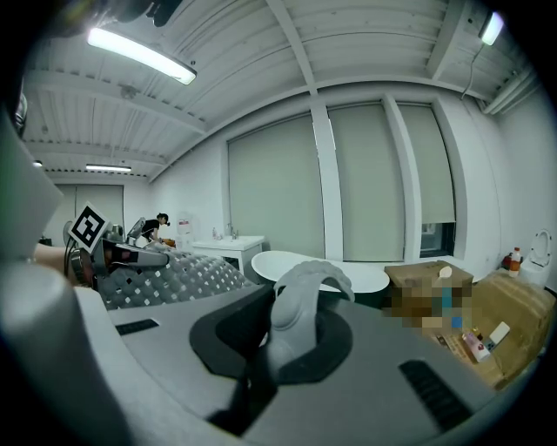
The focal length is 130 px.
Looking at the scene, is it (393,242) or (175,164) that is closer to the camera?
(393,242)

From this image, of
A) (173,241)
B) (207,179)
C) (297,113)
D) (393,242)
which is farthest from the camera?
(173,241)

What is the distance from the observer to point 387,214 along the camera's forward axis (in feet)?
4.207

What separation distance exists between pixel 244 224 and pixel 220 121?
1.746 metres

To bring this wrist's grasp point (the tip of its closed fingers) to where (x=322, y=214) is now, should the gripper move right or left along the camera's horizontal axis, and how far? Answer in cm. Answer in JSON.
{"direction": "right", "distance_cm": 54.9}

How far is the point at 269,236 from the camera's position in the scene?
75.37 inches

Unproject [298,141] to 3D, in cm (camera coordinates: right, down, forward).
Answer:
(26.2, -110.5, 164.1)

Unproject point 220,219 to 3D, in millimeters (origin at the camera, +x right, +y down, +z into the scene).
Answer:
(-971, -30, 2082)

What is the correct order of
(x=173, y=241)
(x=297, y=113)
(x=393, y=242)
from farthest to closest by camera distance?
(x=173, y=241) → (x=297, y=113) → (x=393, y=242)

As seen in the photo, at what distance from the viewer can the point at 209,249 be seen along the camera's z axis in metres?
1.557

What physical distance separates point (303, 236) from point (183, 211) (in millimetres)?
2406

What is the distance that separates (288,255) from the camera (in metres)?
1.566

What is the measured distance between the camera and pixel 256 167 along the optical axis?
1926 mm

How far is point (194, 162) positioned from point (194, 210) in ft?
3.322

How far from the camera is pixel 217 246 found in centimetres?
148.9

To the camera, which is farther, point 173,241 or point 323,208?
point 173,241

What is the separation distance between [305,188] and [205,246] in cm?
149.8

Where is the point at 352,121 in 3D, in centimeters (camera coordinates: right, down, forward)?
(94.9, -130.4, 133.7)

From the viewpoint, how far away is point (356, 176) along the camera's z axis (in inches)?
55.24

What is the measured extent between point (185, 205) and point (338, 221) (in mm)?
2949

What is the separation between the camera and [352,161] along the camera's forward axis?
4.602 feet

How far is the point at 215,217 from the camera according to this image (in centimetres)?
213.3

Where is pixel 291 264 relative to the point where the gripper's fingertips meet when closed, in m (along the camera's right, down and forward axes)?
(0.148, 0.445, 1.387)

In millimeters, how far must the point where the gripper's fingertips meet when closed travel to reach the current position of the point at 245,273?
1454

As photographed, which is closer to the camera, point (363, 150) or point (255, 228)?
point (363, 150)

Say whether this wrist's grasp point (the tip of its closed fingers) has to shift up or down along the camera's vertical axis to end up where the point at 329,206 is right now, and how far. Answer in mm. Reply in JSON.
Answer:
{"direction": "up", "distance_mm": 223}

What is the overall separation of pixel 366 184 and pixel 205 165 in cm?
262.9
